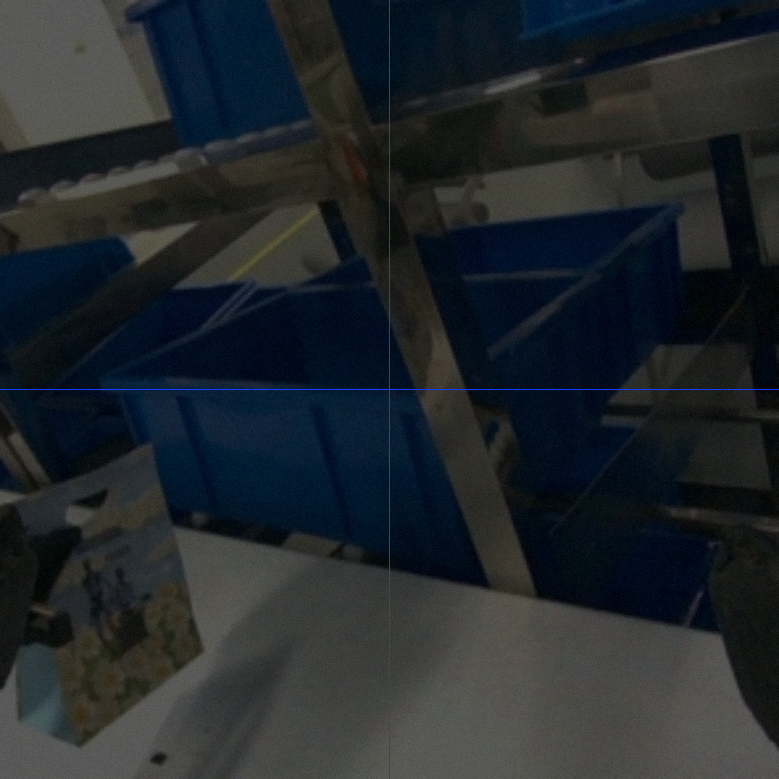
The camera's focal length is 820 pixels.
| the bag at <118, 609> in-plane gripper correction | 5 inches to the left / 13 inches down |
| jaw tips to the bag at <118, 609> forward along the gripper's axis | 11 inches |
